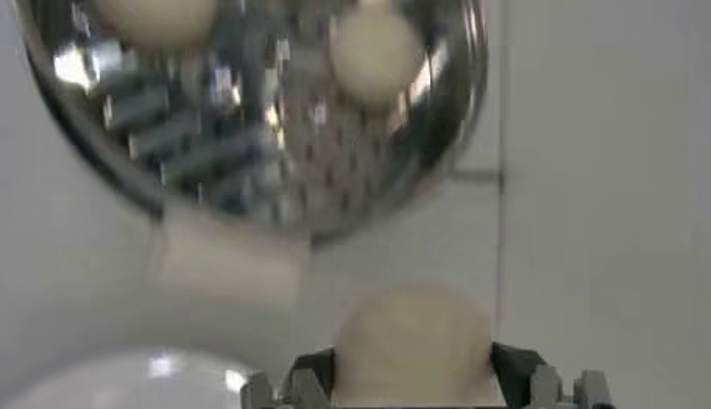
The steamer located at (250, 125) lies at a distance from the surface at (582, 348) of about 49.4 centimetres.
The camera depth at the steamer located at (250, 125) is 37.6 centimetres.
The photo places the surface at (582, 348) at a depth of 62.0 centimetres.
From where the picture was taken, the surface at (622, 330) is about 64.7 centimetres away.
